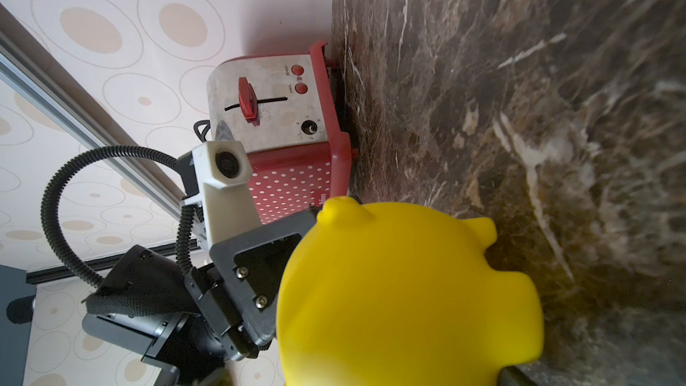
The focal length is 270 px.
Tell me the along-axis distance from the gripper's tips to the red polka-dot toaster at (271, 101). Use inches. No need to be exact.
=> 13 in
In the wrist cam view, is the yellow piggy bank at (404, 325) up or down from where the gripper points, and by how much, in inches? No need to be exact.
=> up: 1 in
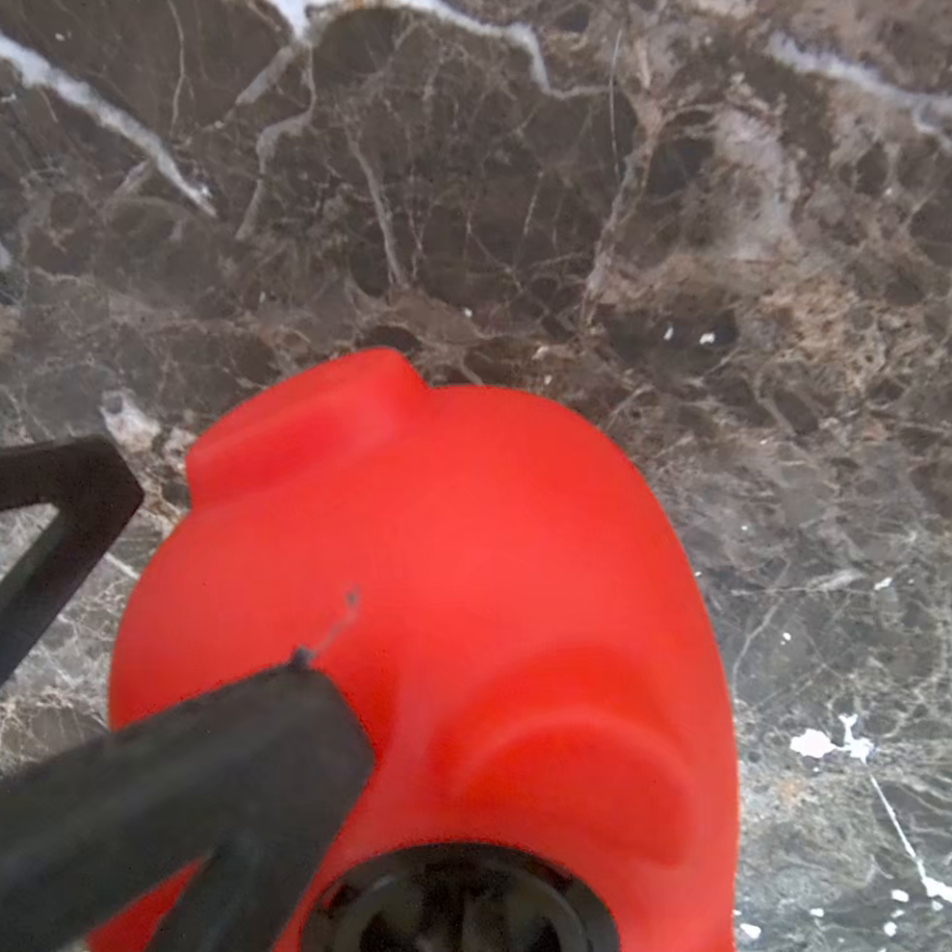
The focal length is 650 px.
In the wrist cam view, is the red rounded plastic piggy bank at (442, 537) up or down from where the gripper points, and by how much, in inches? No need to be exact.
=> up: 2 in
